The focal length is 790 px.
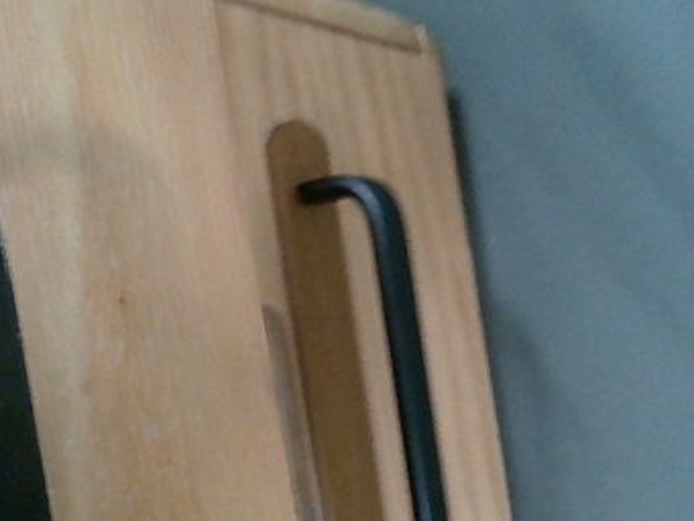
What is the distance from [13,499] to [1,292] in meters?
0.032

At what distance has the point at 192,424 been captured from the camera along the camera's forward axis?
195 millimetres

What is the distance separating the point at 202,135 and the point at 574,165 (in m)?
0.181

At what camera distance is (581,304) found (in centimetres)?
34.2

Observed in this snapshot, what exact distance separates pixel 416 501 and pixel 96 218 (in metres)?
0.136

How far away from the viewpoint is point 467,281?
34.8cm

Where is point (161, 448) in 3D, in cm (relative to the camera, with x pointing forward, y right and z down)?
(18.7, -4.5, 4.6)

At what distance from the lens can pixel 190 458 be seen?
192mm

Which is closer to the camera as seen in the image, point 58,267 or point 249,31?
point 58,267

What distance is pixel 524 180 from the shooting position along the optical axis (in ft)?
1.157

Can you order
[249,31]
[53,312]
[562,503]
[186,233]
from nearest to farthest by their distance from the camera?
[53,312] → [186,233] → [249,31] → [562,503]

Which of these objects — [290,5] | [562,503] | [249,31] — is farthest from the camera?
[562,503]

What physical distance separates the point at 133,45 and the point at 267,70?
0.066m

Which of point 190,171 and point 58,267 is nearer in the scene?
point 58,267

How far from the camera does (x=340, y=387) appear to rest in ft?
0.858

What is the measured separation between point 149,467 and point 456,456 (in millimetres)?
163

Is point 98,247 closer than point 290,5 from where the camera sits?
Yes

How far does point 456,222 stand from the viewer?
0.353 metres

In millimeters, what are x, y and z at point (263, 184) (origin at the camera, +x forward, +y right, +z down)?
(254, -27, -24)

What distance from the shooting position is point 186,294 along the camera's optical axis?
20.4cm

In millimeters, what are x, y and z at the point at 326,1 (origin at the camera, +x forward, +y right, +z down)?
(304, -8, -98)

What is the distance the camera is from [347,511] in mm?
251
